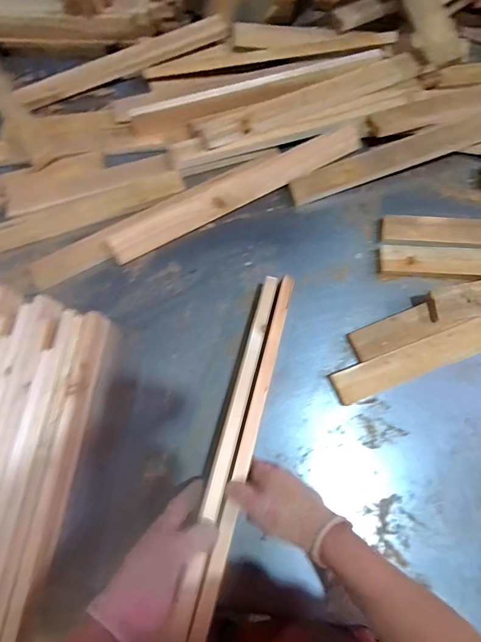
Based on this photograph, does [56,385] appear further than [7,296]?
No

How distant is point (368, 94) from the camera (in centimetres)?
69.7

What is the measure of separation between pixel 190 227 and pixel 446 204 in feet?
1.56

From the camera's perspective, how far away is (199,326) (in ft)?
2.03

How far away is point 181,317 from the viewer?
62.4 centimetres

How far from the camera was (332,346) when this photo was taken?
23.26 inches

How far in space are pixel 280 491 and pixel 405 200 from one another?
0.55 meters

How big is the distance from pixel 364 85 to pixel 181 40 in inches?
15.72

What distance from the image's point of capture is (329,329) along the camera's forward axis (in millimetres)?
600

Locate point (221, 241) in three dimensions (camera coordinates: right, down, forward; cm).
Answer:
(-3.4, -14.4, 66.8)

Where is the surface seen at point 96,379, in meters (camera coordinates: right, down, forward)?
(-0.228, 0.092, 0.586)

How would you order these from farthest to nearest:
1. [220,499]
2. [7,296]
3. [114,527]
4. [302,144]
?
1. [302,144]
2. [7,296]
3. [114,527]
4. [220,499]

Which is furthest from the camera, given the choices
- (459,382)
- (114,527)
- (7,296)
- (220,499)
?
(7,296)

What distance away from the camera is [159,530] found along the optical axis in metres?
0.43

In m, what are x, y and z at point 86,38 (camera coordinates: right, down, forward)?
(-0.355, -0.650, 0.850)

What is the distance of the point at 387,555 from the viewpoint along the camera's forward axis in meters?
0.50

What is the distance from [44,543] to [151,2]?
3.604 ft

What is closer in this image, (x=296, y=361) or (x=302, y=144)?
(x=296, y=361)

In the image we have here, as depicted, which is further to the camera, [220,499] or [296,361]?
[296,361]

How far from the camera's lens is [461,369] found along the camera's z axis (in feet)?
1.86

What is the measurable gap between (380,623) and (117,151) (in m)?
0.81

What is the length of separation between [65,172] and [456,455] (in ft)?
2.72

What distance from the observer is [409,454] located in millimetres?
544
